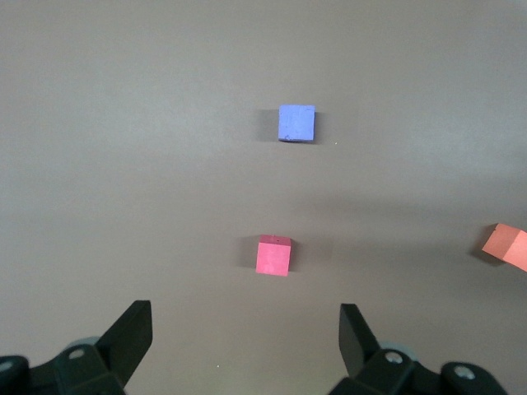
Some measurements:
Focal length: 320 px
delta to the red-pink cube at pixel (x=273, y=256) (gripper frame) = Right 1 in, down 3 in, forward 17 in.
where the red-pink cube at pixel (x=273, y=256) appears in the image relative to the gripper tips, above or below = Above.
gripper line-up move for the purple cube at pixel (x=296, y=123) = Right 2 in, up 6 in.
